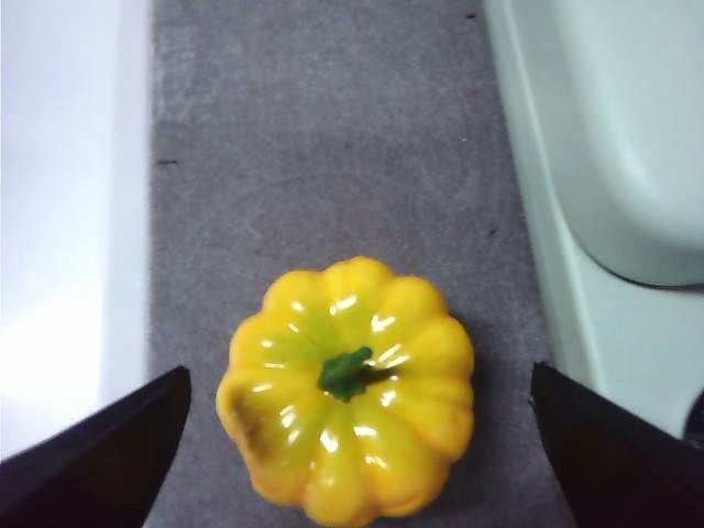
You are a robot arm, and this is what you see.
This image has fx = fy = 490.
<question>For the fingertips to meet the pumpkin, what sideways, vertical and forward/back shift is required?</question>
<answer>Left by 0.5 cm, down by 0.7 cm, forward by 0.8 cm</answer>
